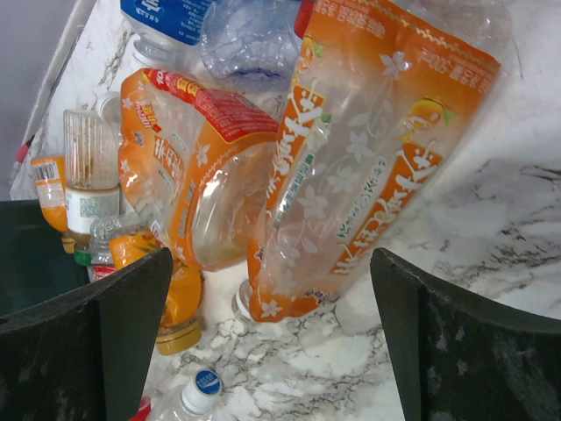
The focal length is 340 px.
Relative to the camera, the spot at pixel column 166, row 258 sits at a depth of 0.148m.
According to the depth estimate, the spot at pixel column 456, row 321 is 0.075m from the camera.
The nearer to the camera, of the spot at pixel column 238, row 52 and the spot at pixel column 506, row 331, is the spot at pixel column 506, row 331.
